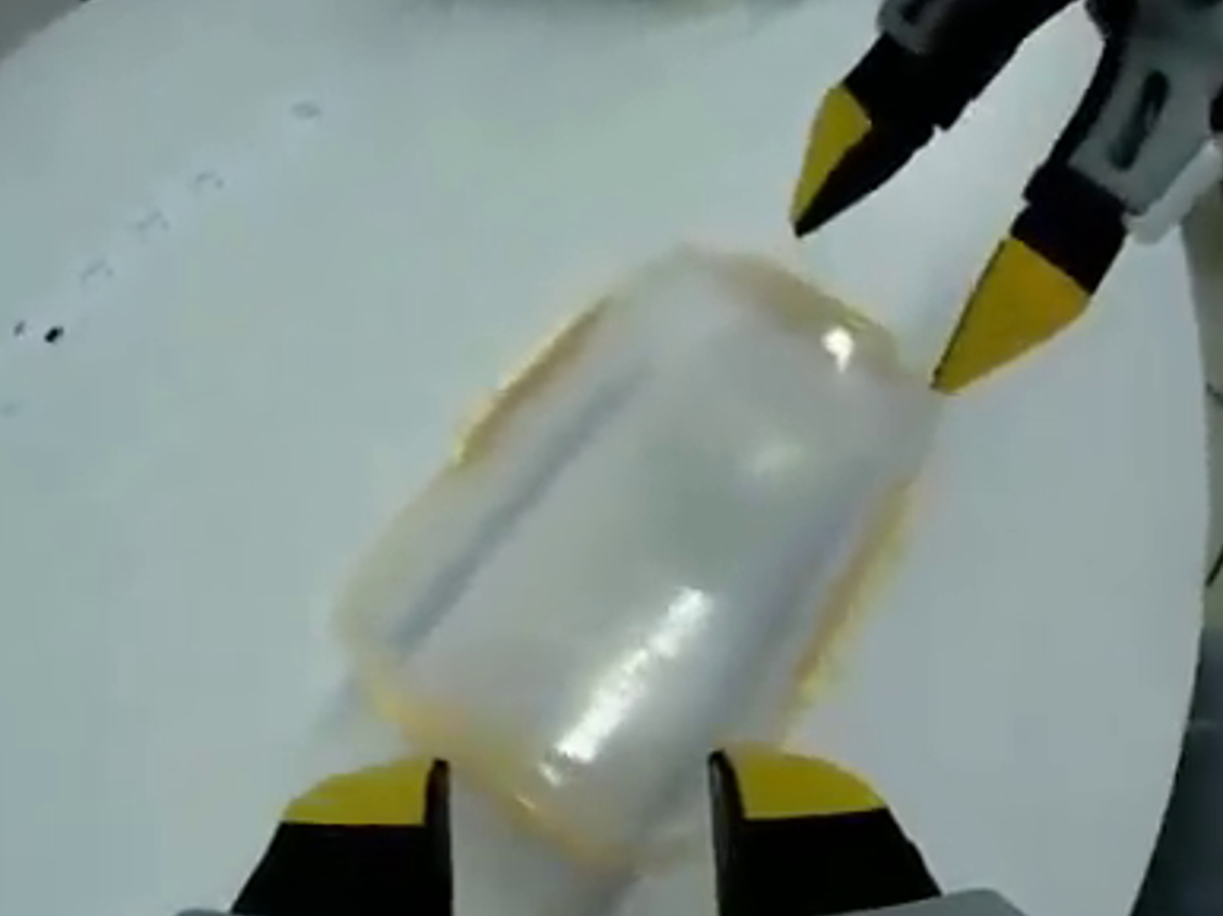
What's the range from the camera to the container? 9.4 inches
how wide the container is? 6.2 inches
